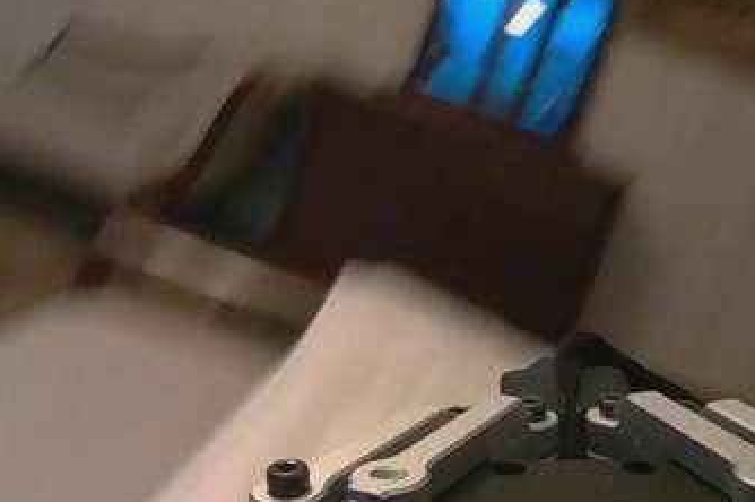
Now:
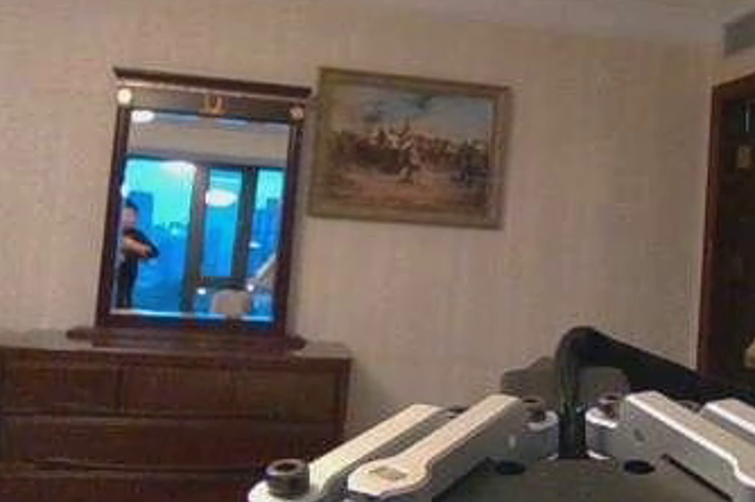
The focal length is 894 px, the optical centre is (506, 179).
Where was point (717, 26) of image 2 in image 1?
out of view
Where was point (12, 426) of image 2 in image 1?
[324, 152]
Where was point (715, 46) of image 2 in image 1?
out of view
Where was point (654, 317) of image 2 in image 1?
out of view
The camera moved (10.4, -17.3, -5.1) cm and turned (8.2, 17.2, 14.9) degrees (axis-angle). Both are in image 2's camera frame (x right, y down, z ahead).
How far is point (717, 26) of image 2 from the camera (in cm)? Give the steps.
Match in image 1: out of view, so can't triangulate
Depth by eye ≈ 398.7 cm
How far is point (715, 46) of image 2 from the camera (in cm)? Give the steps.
Match in image 1: out of view, so can't triangulate
Depth by eye ≈ 399.6 cm
